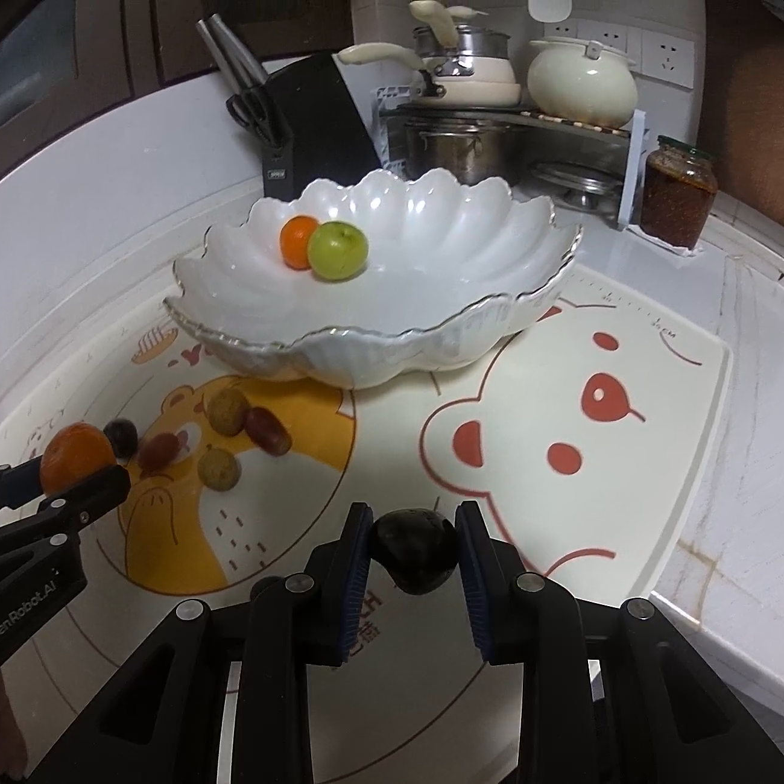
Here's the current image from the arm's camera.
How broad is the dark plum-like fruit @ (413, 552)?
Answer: 2.4 centimetres
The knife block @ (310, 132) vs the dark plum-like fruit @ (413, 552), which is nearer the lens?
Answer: the dark plum-like fruit
